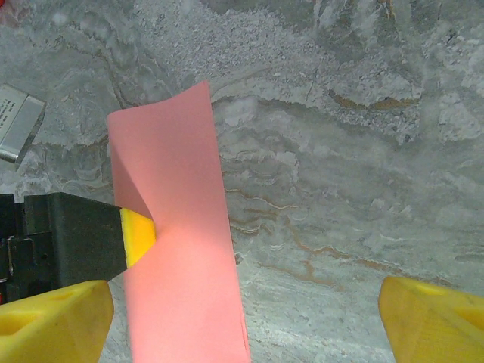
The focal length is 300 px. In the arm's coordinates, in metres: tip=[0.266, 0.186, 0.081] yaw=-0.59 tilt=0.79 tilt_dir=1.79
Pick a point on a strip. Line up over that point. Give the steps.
Strip: pixel (181, 249)
Where the gripper would land: (325, 259)
Offset right in the picture ≈ -0.101 m
Offset up in the picture ≈ -0.002 m
Picture right, in the arm's axes = (cos(yaw), sin(yaw)) = (cos(-0.59), sin(-0.59)) = (0.831, -0.556)
Picture up, in the arm's axes = (-sin(yaw), cos(yaw)) = (0.556, 0.831)
Move = offset right × picture right + offset up × picture up = -0.101 × (0.831, -0.556) + (-0.002) × (0.556, 0.831) = (-0.085, 0.054) m
Goal = tip + move = (0.266, 0.186) + (-0.085, 0.054) = (0.181, 0.240) m
Distance to move = √((-0.085)² + 0.054²) = 0.101 m
Lined up to begin with (within 0.02 m)? 0.101 ≥ 0.02, so no
